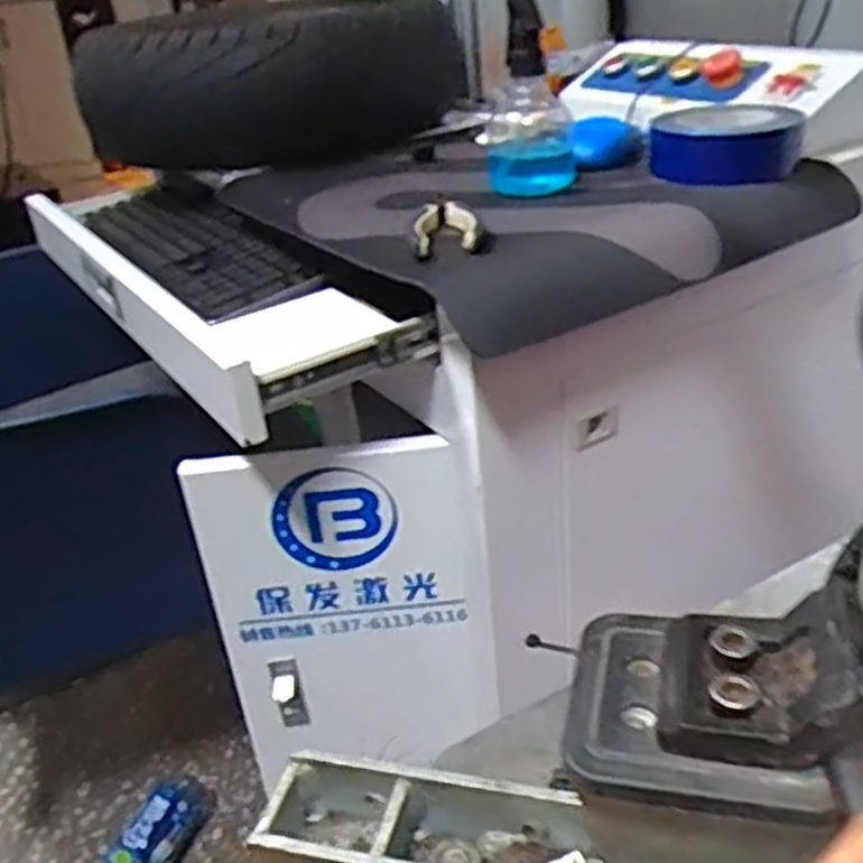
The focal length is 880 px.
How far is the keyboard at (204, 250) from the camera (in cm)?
82.8
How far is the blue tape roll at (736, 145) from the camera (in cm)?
78.4
